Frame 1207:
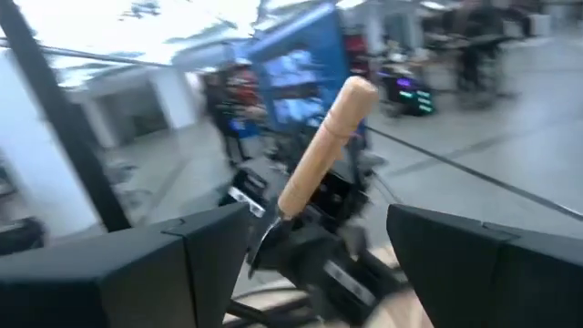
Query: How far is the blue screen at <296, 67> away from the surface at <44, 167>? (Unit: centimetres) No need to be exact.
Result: 370 cm
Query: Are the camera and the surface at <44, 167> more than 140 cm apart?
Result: yes
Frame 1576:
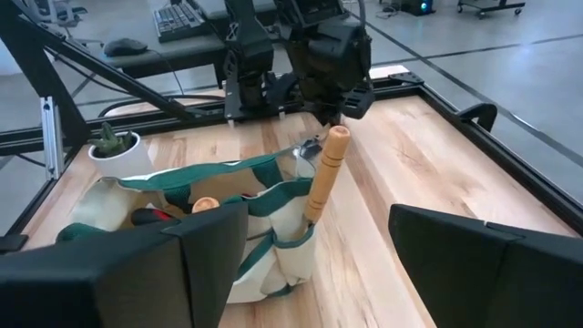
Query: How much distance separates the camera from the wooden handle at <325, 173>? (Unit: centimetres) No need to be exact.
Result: 23 cm
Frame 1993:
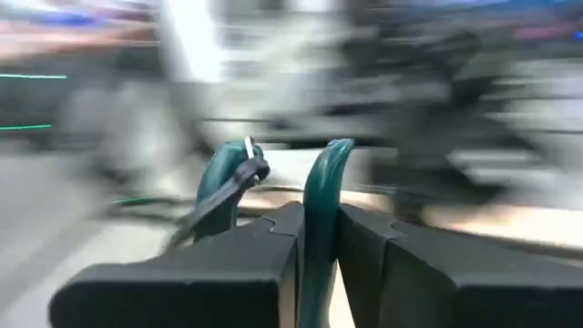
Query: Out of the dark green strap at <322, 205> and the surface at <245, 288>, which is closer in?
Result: the surface at <245, 288>
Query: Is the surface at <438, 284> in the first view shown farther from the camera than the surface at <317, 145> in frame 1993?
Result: no
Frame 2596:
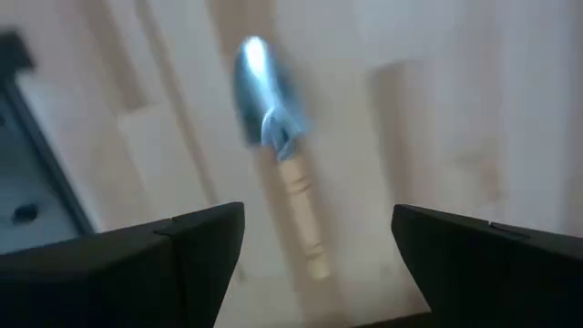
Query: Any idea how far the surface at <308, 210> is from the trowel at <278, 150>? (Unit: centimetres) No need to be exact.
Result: 5 cm
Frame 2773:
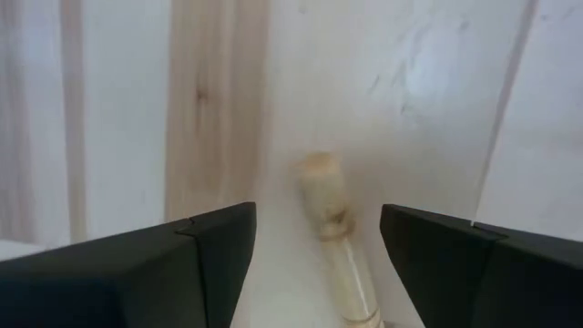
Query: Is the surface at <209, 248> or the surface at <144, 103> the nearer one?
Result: the surface at <209, 248>
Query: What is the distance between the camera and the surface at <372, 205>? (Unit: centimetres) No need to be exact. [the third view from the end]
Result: 62 cm
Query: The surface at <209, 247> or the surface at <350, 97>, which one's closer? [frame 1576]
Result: the surface at <209, 247>
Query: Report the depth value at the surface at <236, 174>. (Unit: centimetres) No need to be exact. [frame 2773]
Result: 13 cm
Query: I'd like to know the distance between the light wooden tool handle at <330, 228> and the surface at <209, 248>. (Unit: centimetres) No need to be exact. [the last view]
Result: 7 cm
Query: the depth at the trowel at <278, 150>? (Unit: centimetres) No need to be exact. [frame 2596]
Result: 22 cm
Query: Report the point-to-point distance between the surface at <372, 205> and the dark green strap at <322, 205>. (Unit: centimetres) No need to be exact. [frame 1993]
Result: 55 cm
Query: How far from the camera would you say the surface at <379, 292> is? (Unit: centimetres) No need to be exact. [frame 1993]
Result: 6 cm
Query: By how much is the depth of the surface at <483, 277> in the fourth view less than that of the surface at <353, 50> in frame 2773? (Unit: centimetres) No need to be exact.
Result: 5 cm
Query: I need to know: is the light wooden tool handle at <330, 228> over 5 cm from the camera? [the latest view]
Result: yes
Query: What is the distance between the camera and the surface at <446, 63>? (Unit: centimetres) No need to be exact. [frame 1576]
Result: 296 cm
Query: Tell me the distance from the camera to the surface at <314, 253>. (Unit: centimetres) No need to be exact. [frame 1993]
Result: 10 cm
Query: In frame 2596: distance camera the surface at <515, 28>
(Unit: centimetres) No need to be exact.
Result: 19 cm
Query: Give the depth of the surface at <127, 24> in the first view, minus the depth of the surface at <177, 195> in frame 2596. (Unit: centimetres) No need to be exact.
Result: 378 cm
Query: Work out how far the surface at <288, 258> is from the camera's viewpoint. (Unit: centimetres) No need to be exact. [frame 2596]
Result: 25 cm
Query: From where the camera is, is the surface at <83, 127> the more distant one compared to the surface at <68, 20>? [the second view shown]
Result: no
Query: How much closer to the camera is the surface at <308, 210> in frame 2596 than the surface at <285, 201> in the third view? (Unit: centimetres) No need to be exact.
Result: 42 cm
